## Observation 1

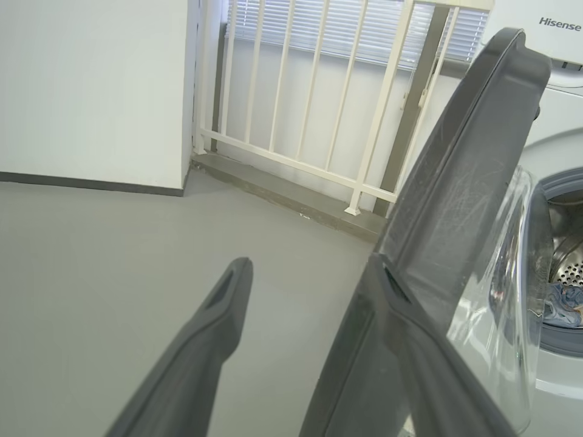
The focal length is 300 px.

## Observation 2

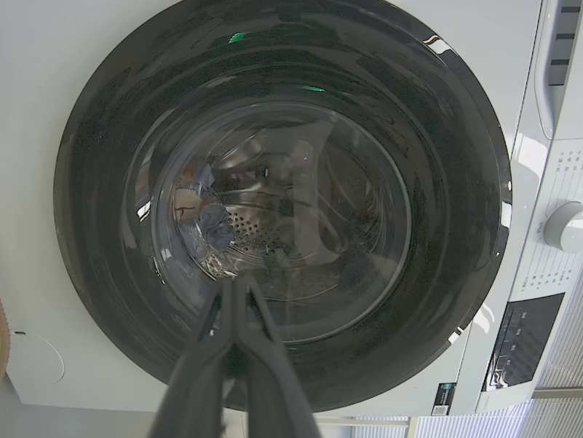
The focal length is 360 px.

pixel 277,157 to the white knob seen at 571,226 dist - 0.30 metres.
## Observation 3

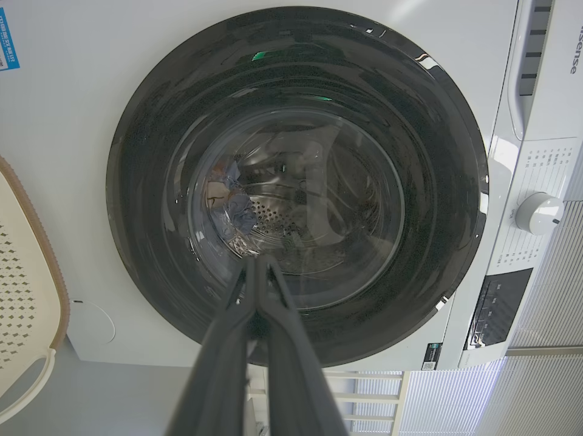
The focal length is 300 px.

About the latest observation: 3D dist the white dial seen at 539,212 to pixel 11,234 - 0.64 metres.
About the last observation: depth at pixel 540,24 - 0.29 metres.
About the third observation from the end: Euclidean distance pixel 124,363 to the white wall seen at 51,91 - 1.16 metres.
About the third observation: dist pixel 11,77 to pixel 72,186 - 0.15 metres.
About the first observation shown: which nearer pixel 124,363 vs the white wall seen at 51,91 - Pixel 124,363.
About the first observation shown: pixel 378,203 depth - 1.37 metres.
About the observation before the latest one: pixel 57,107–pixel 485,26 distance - 0.40 metres.
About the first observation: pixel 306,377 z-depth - 0.71 metres.
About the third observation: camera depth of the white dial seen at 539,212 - 0.37 metres.
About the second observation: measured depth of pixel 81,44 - 0.31 metres.
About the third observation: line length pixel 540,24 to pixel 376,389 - 1.50 metres.
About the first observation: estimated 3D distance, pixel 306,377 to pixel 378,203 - 0.88 metres.
